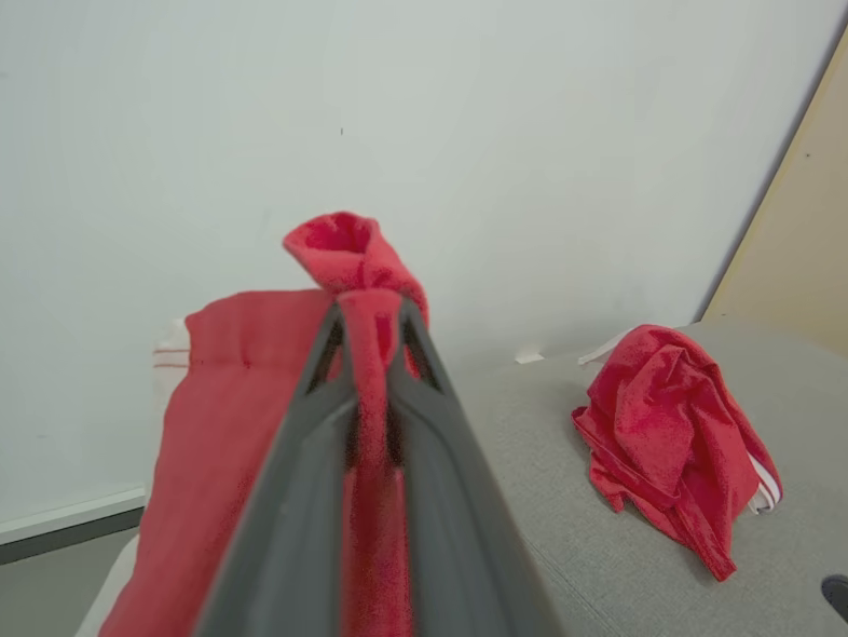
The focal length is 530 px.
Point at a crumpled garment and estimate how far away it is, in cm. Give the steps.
Position in the image: (671, 443)
Opposite edges: (639, 511), (725, 384)
Apparent size = √((725 − 639)² + (511 − 384)²) = 153 px
Physical size ≈ 14.8 cm
Distance = focal length × physical size / apparent size = 530 × 14.8 / 153 = 51.3 cm
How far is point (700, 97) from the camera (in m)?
1.068
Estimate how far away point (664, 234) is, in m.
1.225
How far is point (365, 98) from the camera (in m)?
0.664
